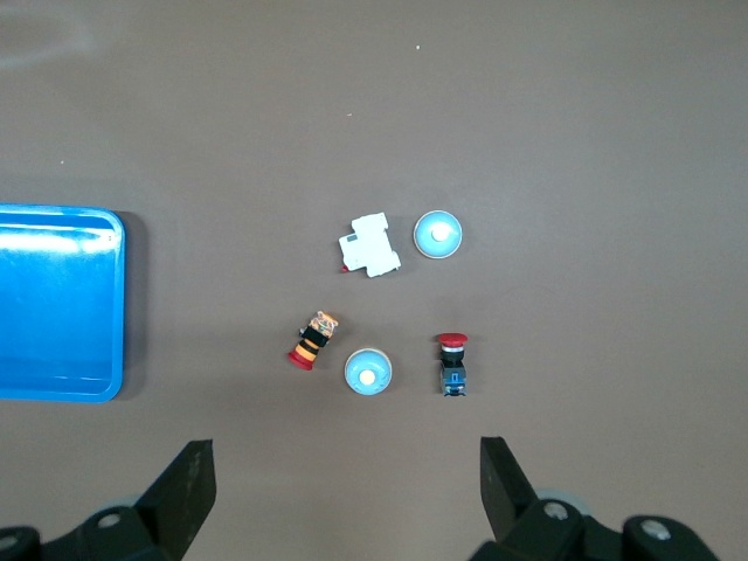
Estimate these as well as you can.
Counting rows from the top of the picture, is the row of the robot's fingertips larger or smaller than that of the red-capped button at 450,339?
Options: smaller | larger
larger
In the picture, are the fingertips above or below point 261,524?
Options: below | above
above
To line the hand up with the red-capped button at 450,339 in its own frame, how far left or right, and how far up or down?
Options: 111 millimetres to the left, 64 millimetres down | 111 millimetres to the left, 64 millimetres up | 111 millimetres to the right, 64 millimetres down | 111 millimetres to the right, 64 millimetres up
111 millimetres to the right, 64 millimetres down
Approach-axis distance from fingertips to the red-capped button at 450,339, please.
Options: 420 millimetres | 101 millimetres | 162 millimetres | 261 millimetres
420 millimetres
